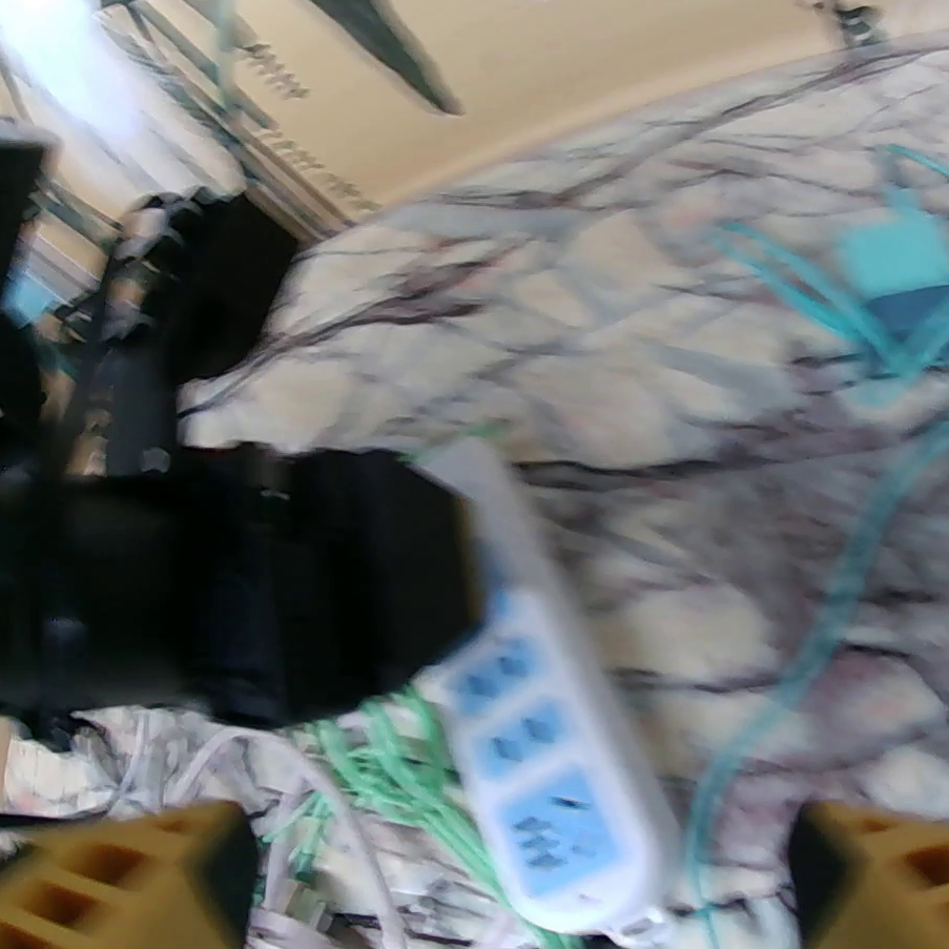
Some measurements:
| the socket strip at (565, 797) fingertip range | 11.6 cm |
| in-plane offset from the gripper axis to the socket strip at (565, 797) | right: 0.9 cm, then down: 9.6 cm |
